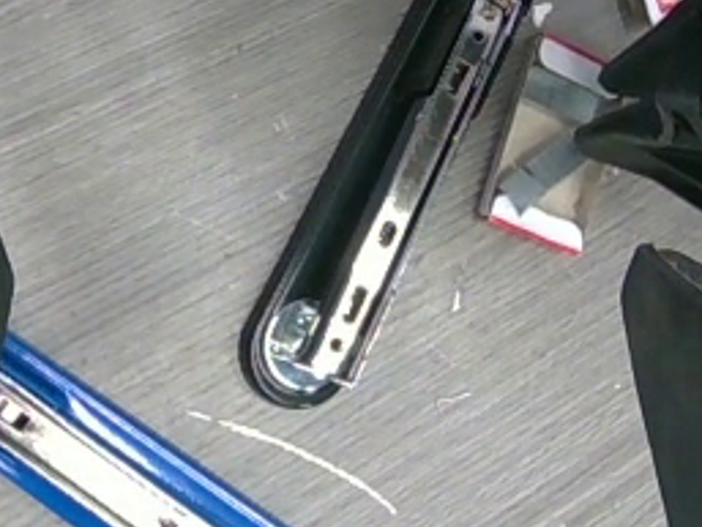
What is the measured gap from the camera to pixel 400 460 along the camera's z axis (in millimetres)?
367

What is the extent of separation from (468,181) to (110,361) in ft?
0.44

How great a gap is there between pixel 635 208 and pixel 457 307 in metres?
0.08

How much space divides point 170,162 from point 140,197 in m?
0.01

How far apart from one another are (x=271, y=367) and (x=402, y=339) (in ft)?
0.16

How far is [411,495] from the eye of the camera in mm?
368

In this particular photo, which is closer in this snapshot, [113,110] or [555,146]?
[113,110]

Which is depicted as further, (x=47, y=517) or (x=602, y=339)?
(x=602, y=339)

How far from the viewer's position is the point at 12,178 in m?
0.32

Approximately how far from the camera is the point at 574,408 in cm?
38.9

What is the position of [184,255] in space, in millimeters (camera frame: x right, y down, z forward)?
(-52, -3, 337)

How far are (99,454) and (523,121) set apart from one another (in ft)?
0.59

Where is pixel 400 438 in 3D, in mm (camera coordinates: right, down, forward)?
(16, 57, 366)

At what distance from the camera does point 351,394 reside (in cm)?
35.9

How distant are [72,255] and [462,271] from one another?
131 mm

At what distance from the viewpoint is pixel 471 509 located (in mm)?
377

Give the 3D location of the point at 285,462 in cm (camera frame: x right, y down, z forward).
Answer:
(-2.1, 6.3, 35.2)

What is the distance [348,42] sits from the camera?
0.35 meters

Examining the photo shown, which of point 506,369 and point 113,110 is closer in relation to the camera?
point 113,110

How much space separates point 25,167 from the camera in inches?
12.52

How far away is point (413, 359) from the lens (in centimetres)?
36.6
